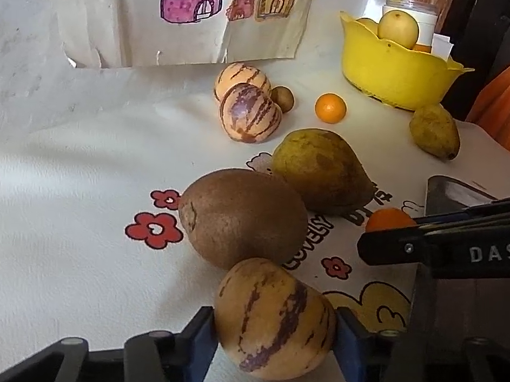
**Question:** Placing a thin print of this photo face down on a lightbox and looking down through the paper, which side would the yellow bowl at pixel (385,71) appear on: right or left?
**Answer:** Left.

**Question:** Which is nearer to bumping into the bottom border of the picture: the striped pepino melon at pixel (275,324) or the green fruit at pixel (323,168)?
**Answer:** The striped pepino melon.

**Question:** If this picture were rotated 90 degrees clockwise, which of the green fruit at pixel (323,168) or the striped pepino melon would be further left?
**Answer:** The striped pepino melon.

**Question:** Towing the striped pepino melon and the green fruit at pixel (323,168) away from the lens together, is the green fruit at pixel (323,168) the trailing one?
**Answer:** No.

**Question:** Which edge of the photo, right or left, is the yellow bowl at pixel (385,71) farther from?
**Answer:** Left.

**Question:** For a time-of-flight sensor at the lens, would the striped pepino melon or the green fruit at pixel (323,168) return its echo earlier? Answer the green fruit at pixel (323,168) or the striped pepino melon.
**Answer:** The striped pepino melon.

